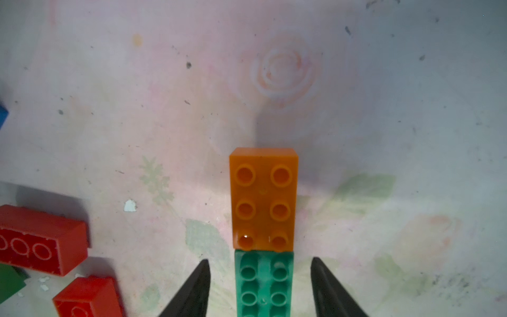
Query: The red lego brick at <45, 231> would vanish from the frame earliest under a pan in which direction, right or left?
Result: Right
Query: Pushing the red lego brick at <45, 231> in a straight line until it touches the small green brick at <264, 269>: which way does the red lego brick at <45, 231> travel in the camera's view, left or right?
Result: Right
Query: If a depth map placed the red lego brick at <45, 231> at the distance where the orange brick at <263, 168> really is, would the mapped distance for the red lego brick at <45, 231> be too low or too high?
Result: Too low
Query: If you slide a sheet of paper up over the printed photo from its bottom edge, which of the orange brick at <263, 168> or the small green brick at <264, 269> gets hidden first?
Result: The small green brick
